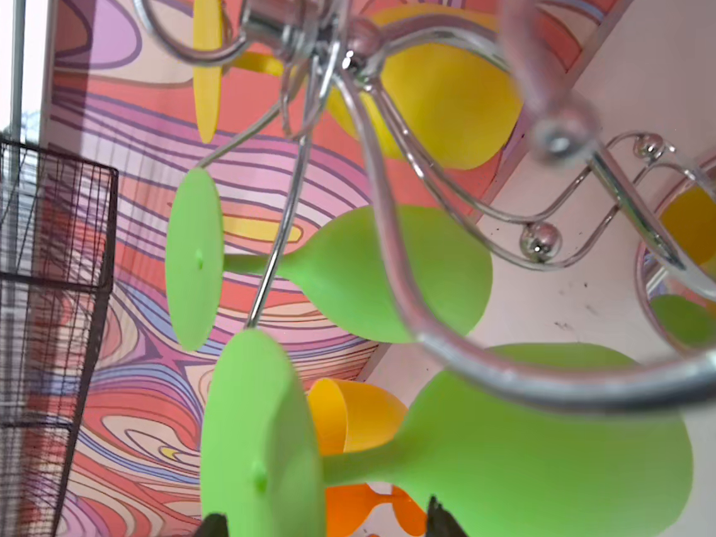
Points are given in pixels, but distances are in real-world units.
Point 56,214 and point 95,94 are 123 millimetres apart.
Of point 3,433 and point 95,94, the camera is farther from point 3,433.
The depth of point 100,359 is 522 millimetres.
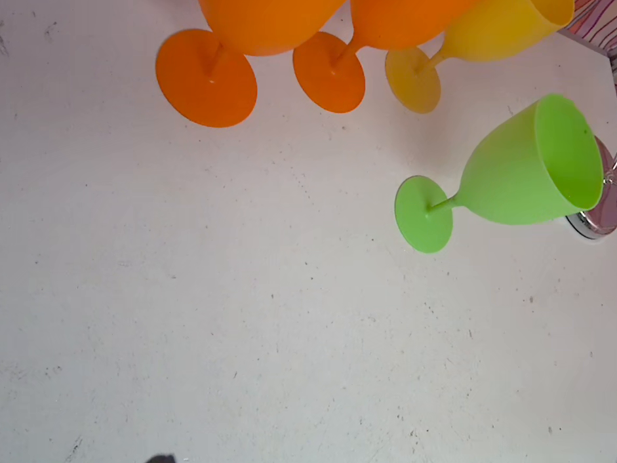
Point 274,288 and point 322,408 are 96 millimetres apart.
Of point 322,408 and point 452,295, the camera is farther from point 452,295.
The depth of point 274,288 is 354 millimetres.
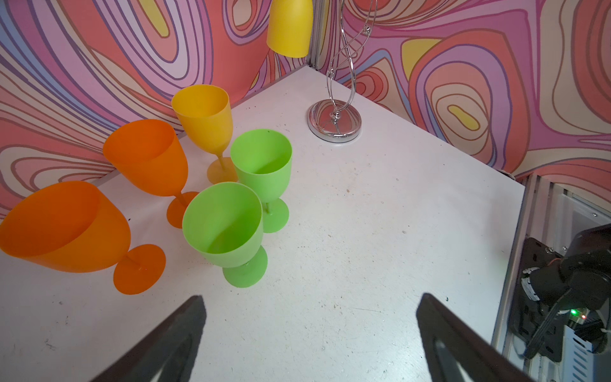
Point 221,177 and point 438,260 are 461 millimetres apart.
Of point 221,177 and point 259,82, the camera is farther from point 259,82.
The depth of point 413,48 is 565 millimetres.
